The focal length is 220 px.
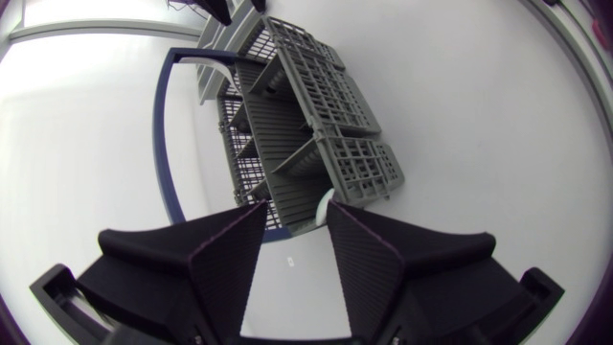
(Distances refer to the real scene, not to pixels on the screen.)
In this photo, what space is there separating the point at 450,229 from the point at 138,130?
3.115 feet

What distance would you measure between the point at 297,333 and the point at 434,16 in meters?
0.599

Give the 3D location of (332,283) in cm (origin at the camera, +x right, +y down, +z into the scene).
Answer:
(5.4, 19.6, 29.2)

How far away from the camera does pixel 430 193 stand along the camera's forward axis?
19.1 centimetres

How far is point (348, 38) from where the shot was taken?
25.9cm

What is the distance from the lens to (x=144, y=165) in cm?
64.0

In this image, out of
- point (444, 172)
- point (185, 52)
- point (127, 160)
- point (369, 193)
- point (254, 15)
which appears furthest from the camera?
point (127, 160)

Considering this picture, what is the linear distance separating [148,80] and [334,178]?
3.503 ft

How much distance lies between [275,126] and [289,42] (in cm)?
9.1

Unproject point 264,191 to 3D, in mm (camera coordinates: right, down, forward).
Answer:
(-37, 39, 241)

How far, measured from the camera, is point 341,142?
0.162 metres

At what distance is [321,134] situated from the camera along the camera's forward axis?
0.148 metres

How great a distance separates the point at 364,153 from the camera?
0.187 metres

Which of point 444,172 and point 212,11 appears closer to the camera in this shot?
point 444,172

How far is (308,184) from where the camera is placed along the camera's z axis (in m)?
0.220

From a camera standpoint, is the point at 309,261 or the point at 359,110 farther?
the point at 309,261

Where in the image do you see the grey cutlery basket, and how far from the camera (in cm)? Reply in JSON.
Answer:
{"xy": [316, 126], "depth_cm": 14.9}

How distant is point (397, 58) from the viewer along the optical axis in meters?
0.211
